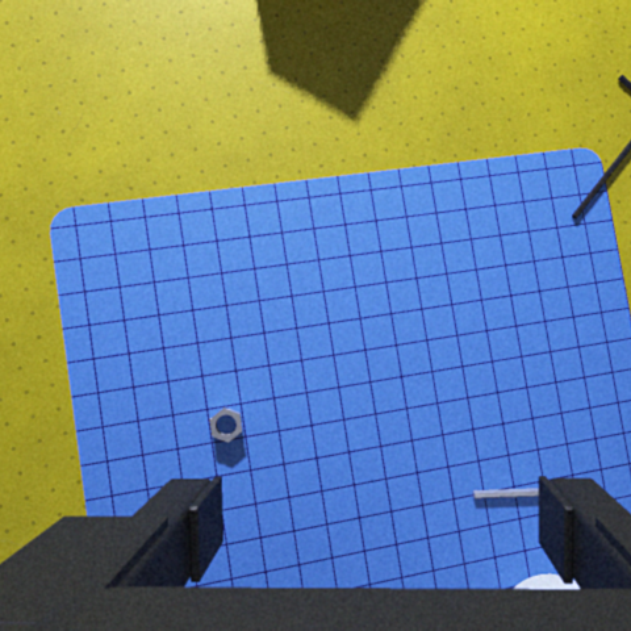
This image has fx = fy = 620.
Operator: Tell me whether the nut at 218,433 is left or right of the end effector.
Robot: Looks like left.
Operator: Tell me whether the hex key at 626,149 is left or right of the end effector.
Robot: Looks like right.
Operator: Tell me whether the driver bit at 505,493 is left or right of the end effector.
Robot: Looks like right.
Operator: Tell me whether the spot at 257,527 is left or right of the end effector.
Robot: Looks like left.
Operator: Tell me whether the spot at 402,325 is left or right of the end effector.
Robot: Looks like right.
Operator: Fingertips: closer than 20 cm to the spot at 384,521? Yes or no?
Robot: yes
